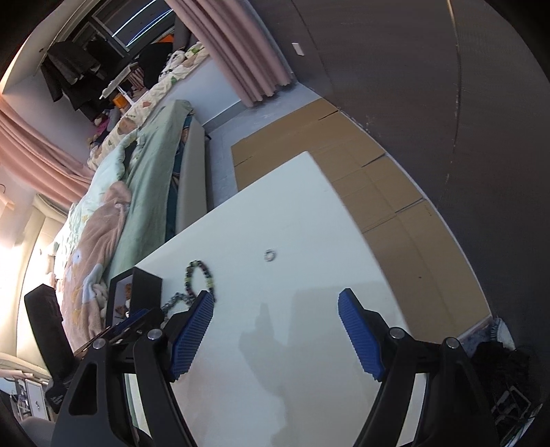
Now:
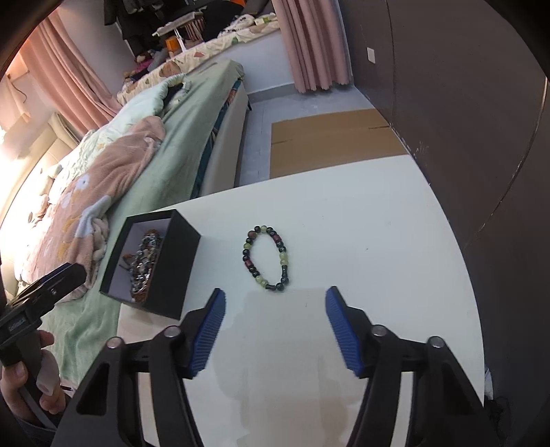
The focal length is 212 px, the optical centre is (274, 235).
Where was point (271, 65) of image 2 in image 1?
[215, 91]
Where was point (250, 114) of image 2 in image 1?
[210, 143]
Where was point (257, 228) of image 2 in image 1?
[191, 263]
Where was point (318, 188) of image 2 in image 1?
[230, 216]
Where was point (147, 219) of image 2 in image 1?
[123, 277]
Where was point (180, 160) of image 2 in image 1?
[147, 216]
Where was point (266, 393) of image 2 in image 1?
[217, 388]
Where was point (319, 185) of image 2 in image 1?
[230, 212]
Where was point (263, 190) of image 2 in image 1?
[194, 230]
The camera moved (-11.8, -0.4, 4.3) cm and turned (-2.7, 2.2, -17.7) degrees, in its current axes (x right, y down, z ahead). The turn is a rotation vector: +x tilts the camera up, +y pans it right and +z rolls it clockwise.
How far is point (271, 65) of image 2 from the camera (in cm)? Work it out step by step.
In image 1: (215, 91)
Lens distortion: too large to triangulate
Depth ~ 121.8 cm
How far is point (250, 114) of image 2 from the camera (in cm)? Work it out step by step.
In image 1: (210, 143)
Lens distortion: too large to triangulate
Depth ~ 139.9 cm
